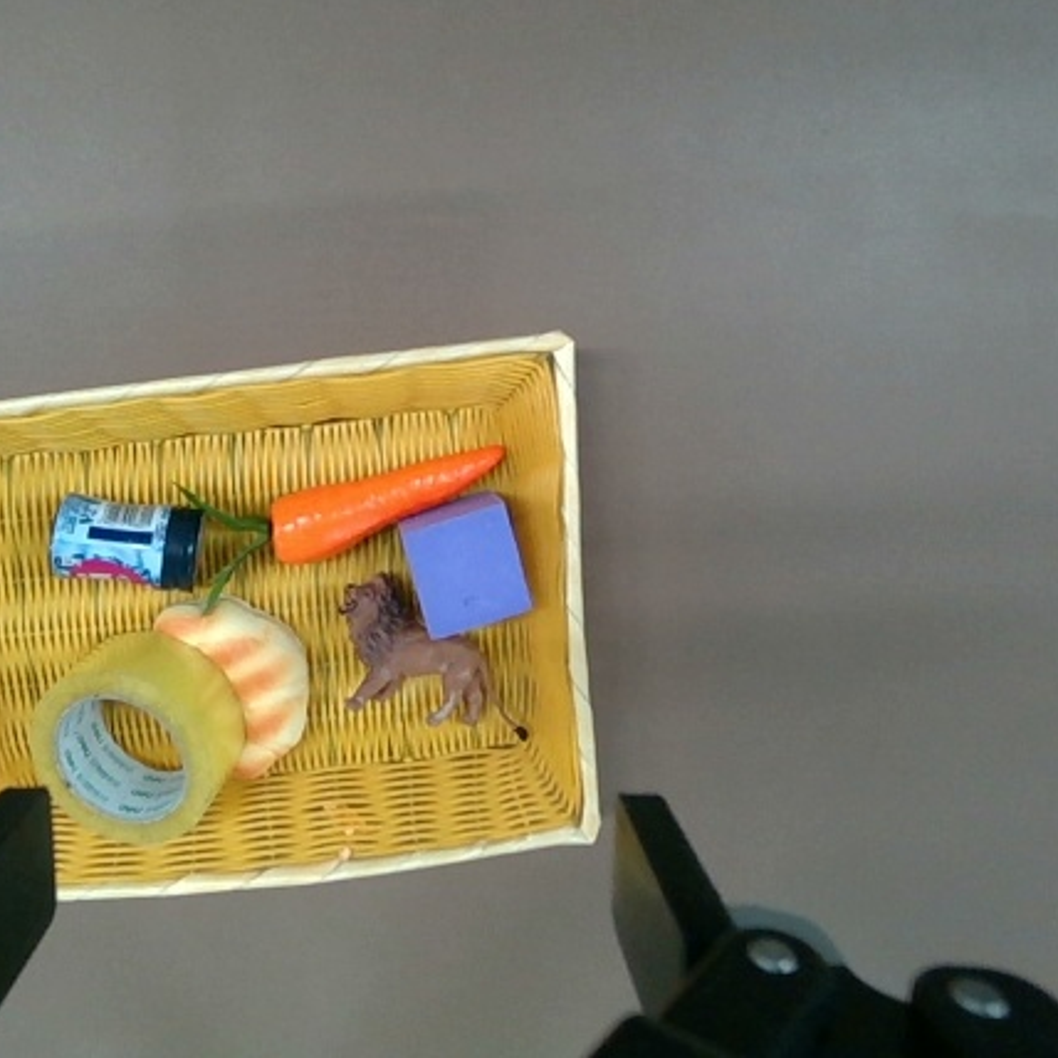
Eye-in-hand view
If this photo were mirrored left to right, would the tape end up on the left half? no
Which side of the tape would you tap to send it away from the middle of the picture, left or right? right
